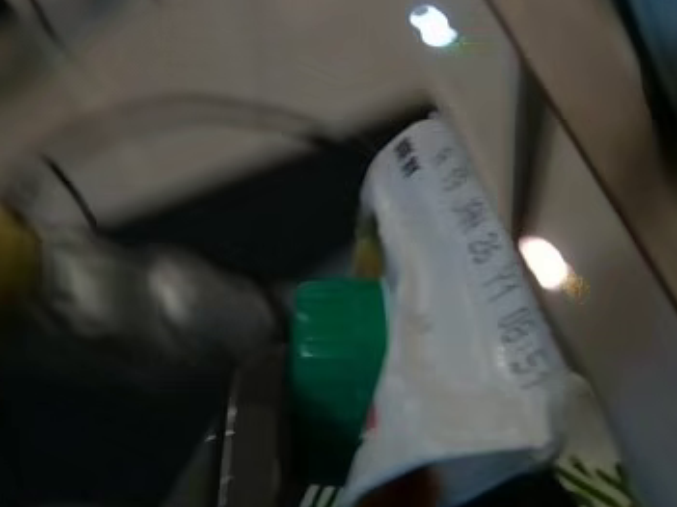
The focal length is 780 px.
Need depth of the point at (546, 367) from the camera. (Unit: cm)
7.0 centimetres

